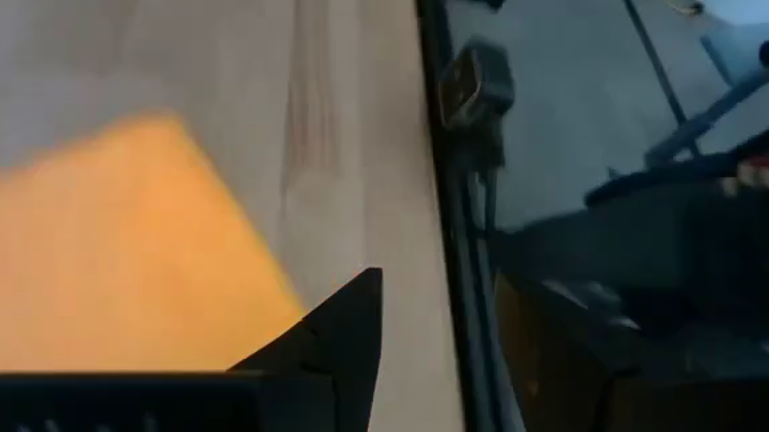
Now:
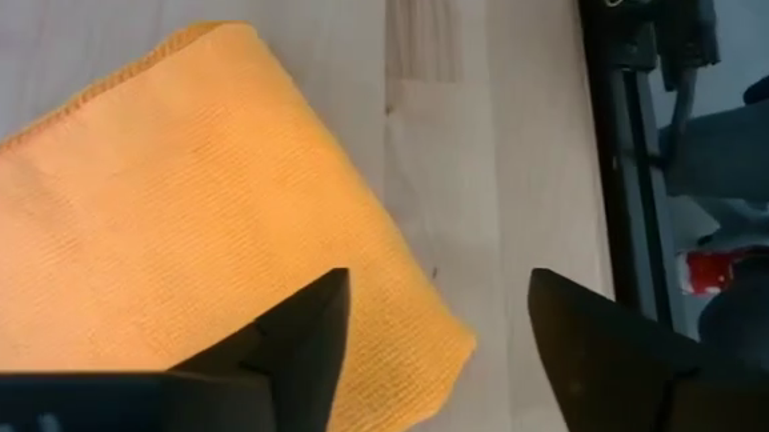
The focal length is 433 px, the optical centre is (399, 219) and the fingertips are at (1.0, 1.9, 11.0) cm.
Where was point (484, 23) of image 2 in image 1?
[359, 131]
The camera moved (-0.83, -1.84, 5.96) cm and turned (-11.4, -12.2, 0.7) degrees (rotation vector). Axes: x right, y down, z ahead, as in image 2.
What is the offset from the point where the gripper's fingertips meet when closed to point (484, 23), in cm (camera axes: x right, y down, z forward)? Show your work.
Match in image 1: (359, 131)
Lens distortion: small
Without the rotation = (359, 131) rotated by (11.4, 12.2, -0.7) degrees = (451, 35)
Shift in x = 451 - 484 = -33 px
Pixels from centre = 451 - 399 = 52 px
Depth = (focal length * move right - pixels from centre * move ahead) / shift = (433 * (-0.83) - 52 * 5.96) / (-33) = (-359.39 - 309.92) / (-33) = -669.31 / (-33) = 20.3 cm
Right of the camera = (x - centre x) * depth / focal length = (484 - 399) * 20.3 / 433 = 4.0 cm
Down from the camera = (y - centre y) * depth / focal length = (23 - 219) * 20.3 / 433 = -9.2 cm
Offset = (right, down, depth) - fingertips = (4.0, -9.2, 20.3) - (1.0, 1.9, 11.0) = (3.0, -11.1, 9.3) cm
Would closing now pinch that exact spot? no
